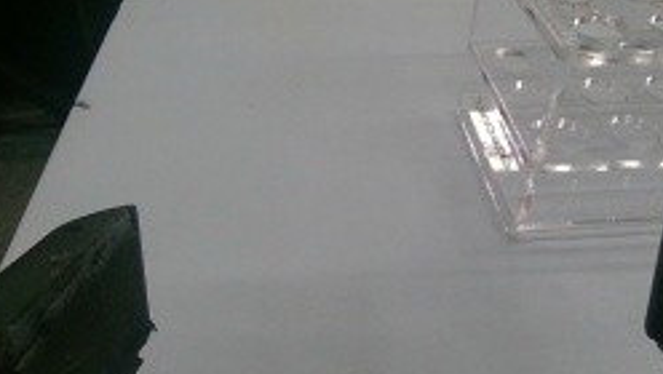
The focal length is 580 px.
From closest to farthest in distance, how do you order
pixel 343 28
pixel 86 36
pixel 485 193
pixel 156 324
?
pixel 156 324 < pixel 485 193 < pixel 343 28 < pixel 86 36

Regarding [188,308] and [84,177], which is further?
[84,177]

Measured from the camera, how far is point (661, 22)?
0.553 ft

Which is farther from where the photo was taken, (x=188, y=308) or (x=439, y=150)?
(x=439, y=150)

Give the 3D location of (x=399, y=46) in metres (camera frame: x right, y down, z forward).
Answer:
(0.035, -0.072, 0.303)

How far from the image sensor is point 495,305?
0.178 m

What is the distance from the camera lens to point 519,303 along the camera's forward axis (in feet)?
0.587

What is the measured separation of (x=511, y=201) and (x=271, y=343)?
101mm

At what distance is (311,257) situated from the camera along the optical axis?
0.194m

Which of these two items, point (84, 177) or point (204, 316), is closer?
point (204, 316)

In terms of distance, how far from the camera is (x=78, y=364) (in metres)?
0.071

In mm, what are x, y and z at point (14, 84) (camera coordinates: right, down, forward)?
(-675, -218, 1252)

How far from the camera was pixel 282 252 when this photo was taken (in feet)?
0.643

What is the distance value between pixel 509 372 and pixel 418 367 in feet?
0.084

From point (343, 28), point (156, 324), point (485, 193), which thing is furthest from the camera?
point (343, 28)

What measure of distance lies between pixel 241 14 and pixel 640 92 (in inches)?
8.85

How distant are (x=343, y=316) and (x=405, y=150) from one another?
0.087 metres

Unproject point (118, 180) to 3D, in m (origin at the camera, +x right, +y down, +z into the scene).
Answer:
(-0.082, -0.002, 0.225)

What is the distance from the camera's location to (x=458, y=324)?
0.566 ft

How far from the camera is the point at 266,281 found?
186 millimetres

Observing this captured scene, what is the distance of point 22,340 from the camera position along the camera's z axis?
61 mm

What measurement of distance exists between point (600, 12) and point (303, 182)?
0.114m

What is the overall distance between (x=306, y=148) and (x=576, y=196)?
105mm
